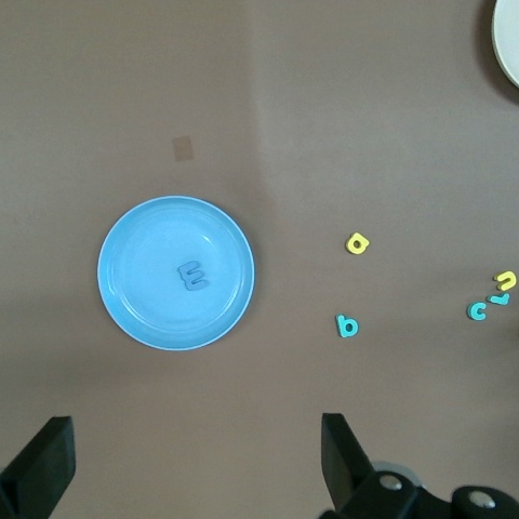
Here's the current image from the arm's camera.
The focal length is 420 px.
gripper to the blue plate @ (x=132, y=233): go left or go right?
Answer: left
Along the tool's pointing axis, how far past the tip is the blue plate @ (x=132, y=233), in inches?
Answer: 14.9 inches
